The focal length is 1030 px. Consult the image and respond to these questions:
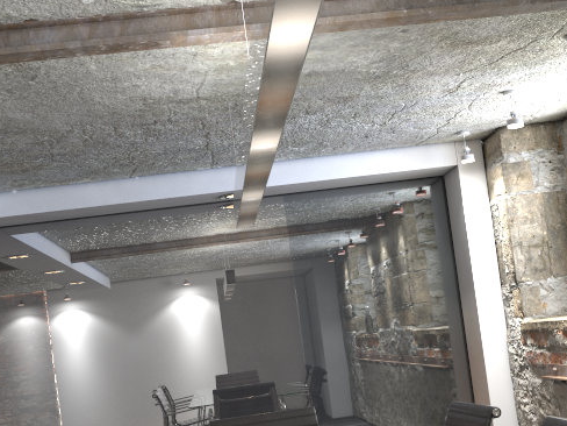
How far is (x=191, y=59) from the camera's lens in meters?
3.65

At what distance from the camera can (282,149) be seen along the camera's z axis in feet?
18.2

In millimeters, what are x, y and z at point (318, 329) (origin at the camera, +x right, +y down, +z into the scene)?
(214, 704, 6179)

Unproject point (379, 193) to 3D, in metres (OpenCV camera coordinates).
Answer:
(0.59, -0.12, 6.31)

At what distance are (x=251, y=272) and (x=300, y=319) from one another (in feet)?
1.33

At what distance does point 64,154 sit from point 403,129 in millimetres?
1728

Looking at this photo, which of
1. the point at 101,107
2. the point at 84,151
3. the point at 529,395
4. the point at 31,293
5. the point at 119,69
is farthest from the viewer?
the point at 31,293

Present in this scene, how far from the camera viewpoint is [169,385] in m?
6.10

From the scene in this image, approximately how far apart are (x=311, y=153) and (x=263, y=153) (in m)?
3.16

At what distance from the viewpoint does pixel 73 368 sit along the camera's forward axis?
6.08 metres

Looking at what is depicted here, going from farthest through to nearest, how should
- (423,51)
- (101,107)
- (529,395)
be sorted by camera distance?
(529,395) > (101,107) > (423,51)

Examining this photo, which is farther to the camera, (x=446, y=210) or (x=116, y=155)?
(x=446, y=210)

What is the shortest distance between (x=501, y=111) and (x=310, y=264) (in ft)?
5.22

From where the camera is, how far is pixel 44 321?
6110mm

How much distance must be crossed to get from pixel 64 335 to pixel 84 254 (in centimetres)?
49

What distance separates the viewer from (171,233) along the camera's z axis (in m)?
6.22

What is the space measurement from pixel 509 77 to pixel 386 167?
4.99ft

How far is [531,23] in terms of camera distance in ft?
12.1

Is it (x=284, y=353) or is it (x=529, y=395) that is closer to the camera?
(x=529, y=395)

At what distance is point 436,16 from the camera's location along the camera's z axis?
10.4ft

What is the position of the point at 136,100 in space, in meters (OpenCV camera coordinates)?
(-0.57, -0.43, 4.12)

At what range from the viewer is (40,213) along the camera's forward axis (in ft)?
19.1
